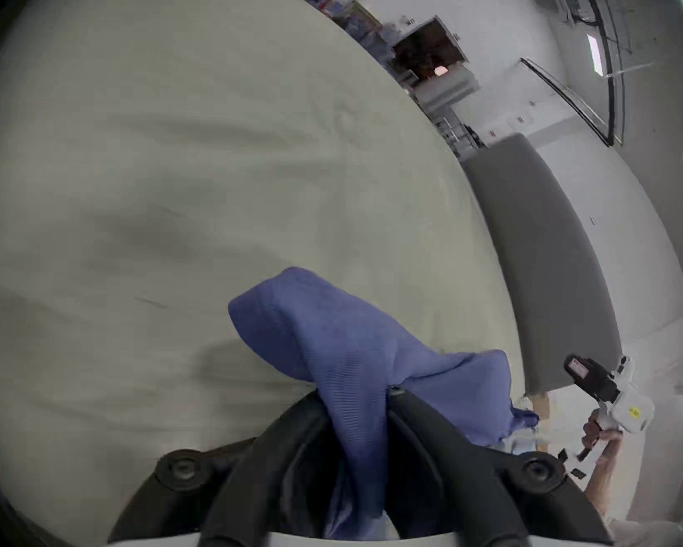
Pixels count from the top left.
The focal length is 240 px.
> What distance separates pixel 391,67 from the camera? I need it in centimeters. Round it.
~498 cm
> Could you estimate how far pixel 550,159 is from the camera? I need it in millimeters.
~4932 mm
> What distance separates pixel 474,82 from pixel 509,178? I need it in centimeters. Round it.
~584 cm
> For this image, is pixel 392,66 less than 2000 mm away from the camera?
no
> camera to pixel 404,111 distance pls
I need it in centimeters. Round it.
~65 cm
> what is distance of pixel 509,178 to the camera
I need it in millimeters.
~1069 mm
